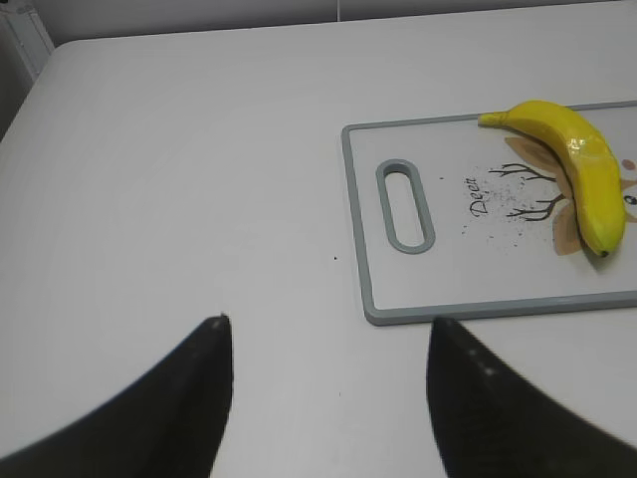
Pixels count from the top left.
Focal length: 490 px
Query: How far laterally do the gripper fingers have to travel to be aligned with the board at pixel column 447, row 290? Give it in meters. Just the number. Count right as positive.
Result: +0.094
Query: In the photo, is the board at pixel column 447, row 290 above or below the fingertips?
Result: above
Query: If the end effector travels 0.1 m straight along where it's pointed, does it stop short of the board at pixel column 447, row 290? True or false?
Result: true
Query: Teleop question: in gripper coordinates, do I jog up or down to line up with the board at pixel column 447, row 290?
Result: down
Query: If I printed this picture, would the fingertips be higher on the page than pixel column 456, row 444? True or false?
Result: true
